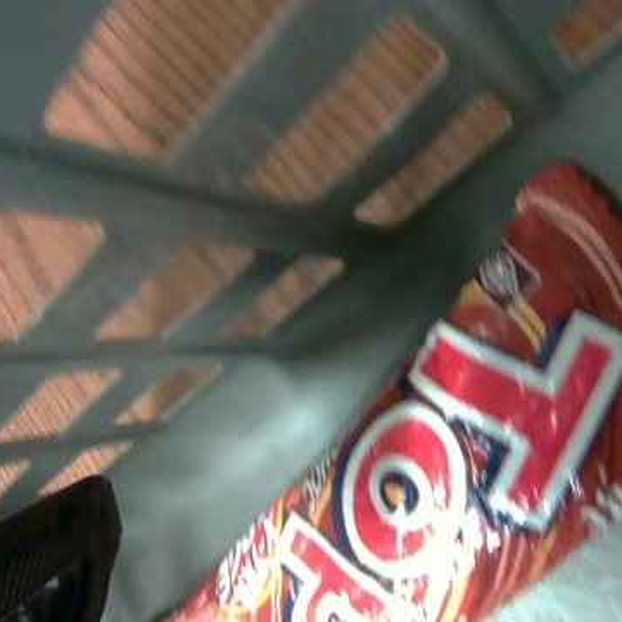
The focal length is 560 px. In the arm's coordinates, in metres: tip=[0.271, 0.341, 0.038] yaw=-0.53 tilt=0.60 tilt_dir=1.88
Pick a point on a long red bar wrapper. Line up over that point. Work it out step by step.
Long red bar wrapper: pixel (577, 394)
Going straight down, the gripper lands at: (384, 503)
Error right in the picture ≈ 0.031 m
Error up in the picture ≈ 0.022 m
Picture right, in the arm's axes = (cos(yaw), sin(yaw)) = (cos(-0.53), sin(-0.53)) = (0.863, -0.506)
Picture up, in the arm's axes = (-sin(yaw), cos(yaw)) = (0.506, 0.863)
Move = error right · picture right + error up · picture up = 0.031 · (0.863, -0.506) + 0.022 · (0.506, 0.863) = (0.038, 0.003) m
Target = tip + move = (0.271, 0.341) + (0.038, 0.003) = (0.309, 0.344) m
Distance to move = √(0.038² + 0.003²) = 0.038 m
Lined up to begin with (within 0.02 m)? 0.038 ≥ 0.02, so no
